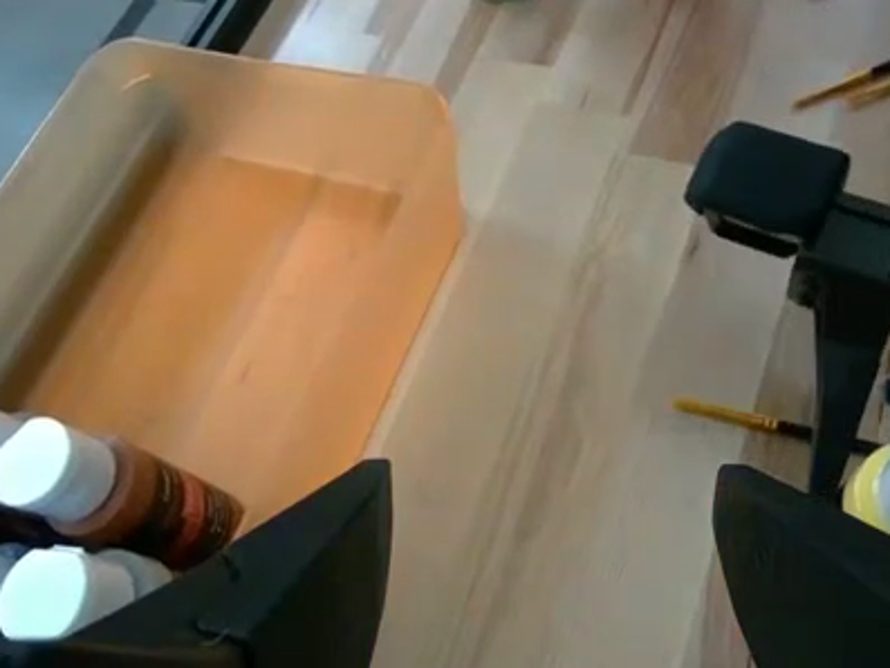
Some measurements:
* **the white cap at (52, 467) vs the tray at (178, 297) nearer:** The white cap
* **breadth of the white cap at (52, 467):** 32mm
